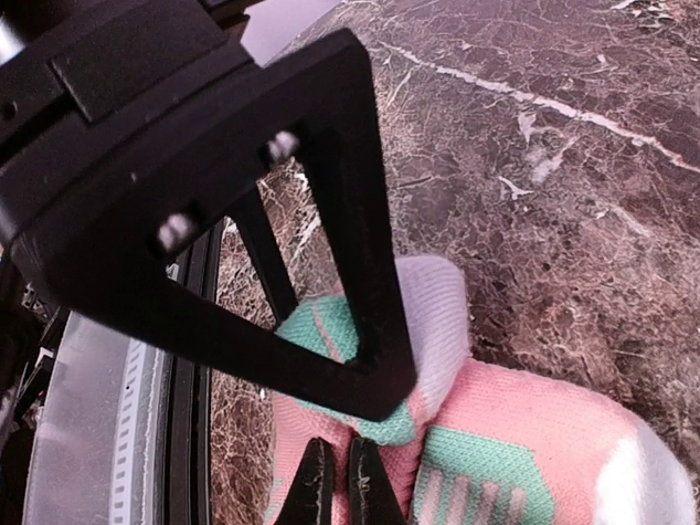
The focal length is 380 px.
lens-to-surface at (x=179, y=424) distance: 192 millimetres
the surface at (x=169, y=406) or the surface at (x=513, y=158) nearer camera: the surface at (x=513, y=158)
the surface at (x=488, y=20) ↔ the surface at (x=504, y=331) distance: 210 millimetres
